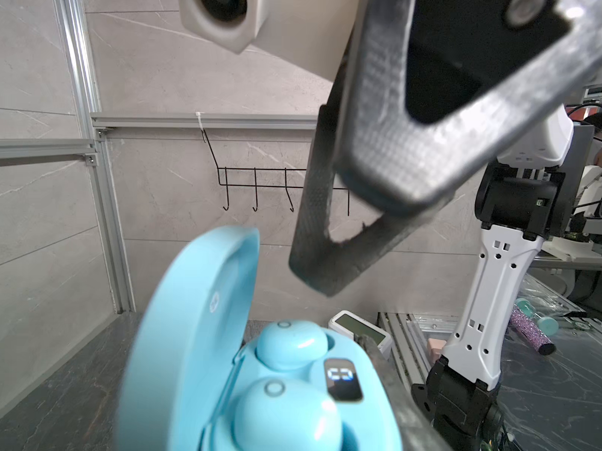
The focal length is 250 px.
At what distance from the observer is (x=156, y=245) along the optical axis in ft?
2.32

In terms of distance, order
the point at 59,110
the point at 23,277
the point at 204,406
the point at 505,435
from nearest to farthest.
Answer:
the point at 204,406
the point at 505,435
the point at 23,277
the point at 59,110

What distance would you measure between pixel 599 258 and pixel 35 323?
1716 millimetres

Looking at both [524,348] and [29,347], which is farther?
[524,348]

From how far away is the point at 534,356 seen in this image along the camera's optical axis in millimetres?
571

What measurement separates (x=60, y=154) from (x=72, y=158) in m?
0.05

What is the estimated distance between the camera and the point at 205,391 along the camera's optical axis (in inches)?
2.50

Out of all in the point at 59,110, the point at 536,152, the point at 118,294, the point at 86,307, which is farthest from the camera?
the point at 118,294

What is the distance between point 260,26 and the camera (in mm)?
108

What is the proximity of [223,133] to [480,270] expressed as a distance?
1.859 feet

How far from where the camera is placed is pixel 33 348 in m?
0.53

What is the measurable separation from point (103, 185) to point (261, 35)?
716mm

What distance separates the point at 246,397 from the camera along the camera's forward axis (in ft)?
0.21

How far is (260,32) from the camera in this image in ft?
0.36

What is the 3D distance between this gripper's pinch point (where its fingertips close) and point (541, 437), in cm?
58.1

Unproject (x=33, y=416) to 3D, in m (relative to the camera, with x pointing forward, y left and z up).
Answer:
(0.454, 0.456, -0.305)

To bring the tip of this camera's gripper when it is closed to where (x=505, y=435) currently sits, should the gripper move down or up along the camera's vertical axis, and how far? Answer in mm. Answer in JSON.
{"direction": "down", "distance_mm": 270}

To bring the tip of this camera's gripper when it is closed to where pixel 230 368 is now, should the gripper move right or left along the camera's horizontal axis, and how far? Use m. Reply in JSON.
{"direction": "left", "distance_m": 0.022}

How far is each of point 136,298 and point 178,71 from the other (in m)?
0.60

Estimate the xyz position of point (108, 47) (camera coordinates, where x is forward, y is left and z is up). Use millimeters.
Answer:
(568, 442, 383)

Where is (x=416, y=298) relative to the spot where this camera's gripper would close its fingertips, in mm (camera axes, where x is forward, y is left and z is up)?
(598, -317, -138)

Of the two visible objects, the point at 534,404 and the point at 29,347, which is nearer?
the point at 534,404

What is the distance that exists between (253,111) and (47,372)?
667mm

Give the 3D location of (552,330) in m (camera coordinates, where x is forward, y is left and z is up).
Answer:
(0.620, -0.621, -0.241)

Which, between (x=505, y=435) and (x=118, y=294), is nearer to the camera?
(x=505, y=435)

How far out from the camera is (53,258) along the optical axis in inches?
21.86

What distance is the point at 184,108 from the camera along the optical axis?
1.943 ft
